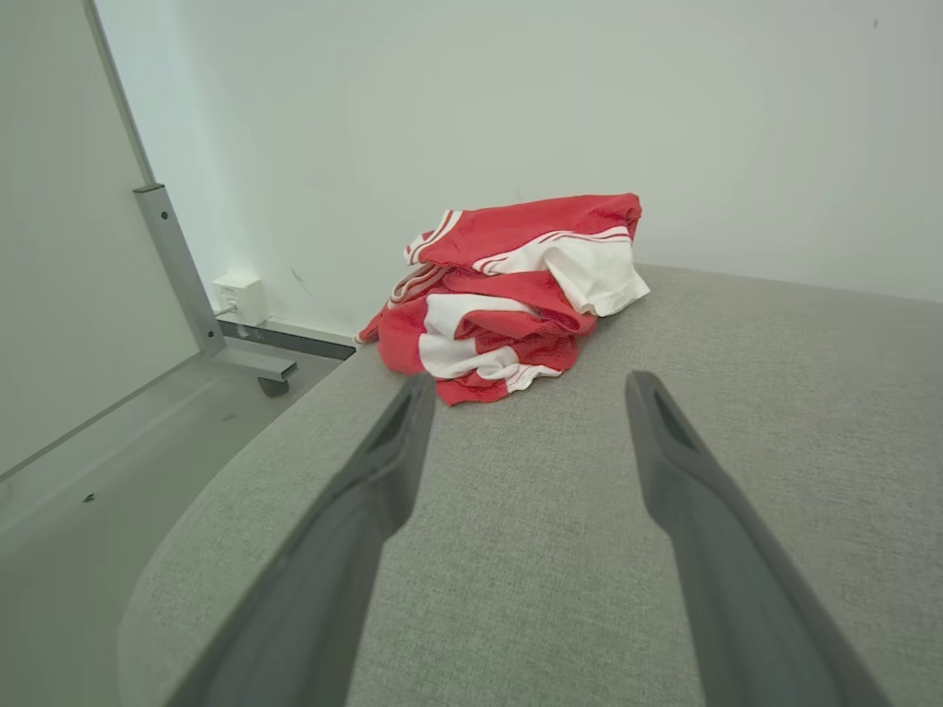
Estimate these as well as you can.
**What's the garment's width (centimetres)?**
The garment has a width of 22.9 centimetres.

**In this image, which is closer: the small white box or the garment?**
For the small white box versus the garment, closer to the camera is the garment.

